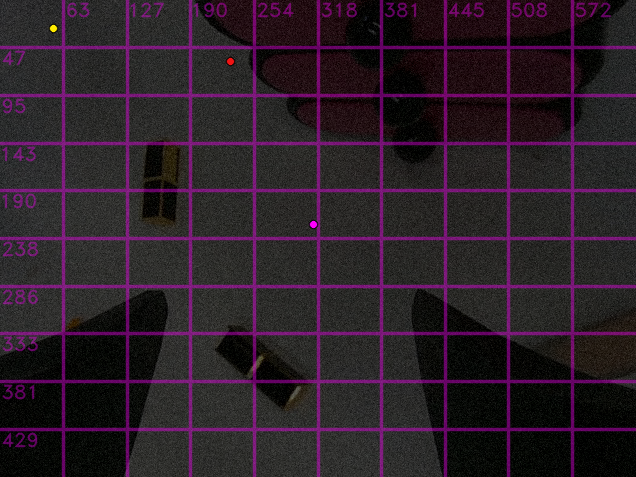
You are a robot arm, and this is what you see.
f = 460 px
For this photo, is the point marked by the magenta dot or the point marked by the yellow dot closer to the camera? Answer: The point marked by the magenta dot
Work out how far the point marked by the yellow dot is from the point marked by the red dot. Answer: Around 26.0 cm
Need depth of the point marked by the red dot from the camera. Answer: Around 43.2 cm
